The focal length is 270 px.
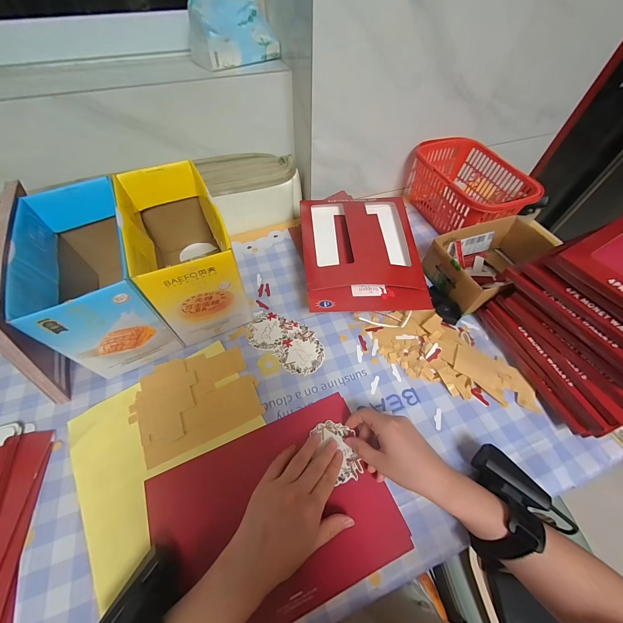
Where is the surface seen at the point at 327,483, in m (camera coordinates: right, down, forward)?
(0.018, 0.190, 0.300)

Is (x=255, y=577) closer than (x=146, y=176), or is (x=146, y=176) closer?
(x=255, y=577)

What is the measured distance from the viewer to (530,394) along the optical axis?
373 mm

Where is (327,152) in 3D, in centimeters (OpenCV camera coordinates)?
(2.9, -29.3, 50.2)

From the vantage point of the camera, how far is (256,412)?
1.198 ft

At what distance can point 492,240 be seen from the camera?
1.680 ft

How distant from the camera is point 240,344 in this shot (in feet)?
1.38

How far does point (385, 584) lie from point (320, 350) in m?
0.26

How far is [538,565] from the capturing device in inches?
10.06

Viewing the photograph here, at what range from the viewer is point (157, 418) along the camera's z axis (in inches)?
14.07

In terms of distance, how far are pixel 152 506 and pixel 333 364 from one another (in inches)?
10.78

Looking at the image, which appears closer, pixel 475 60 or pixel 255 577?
pixel 255 577

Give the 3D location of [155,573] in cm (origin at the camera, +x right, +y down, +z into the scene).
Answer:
(-14.2, 23.8, 24.7)

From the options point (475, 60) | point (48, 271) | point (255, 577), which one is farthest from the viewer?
point (475, 60)

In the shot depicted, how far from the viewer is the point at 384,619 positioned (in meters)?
0.36

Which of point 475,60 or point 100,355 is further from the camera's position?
point 475,60

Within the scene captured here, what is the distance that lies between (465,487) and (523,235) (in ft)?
1.43

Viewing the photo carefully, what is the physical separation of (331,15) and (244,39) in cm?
16.0

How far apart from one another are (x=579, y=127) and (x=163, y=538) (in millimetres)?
1804

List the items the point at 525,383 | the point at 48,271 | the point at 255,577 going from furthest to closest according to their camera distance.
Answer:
the point at 525,383 → the point at 48,271 → the point at 255,577

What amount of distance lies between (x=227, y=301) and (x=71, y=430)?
0.830 feet

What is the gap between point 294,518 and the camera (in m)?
0.26

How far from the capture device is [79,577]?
0.27 metres
